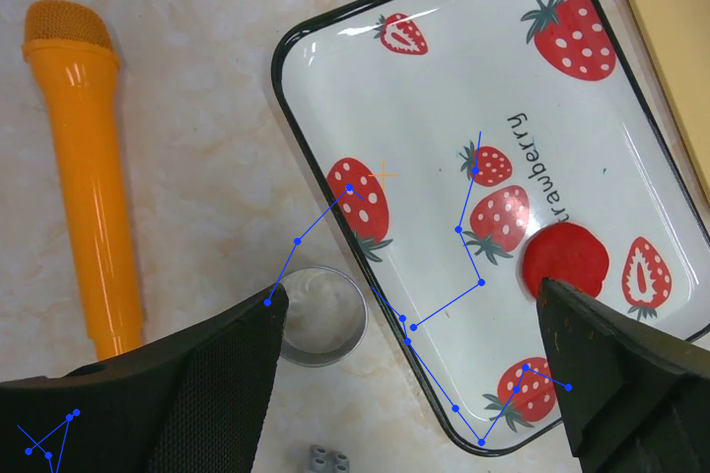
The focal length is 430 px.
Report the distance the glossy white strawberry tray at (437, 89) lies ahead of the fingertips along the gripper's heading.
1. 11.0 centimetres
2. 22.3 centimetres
2.
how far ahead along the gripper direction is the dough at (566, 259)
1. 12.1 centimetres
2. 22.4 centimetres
1.
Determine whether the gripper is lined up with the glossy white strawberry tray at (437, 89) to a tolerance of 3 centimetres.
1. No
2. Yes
1.
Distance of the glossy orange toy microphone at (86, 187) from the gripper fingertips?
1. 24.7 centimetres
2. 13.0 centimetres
1.
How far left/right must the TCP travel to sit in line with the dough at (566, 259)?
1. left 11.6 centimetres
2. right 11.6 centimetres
2.
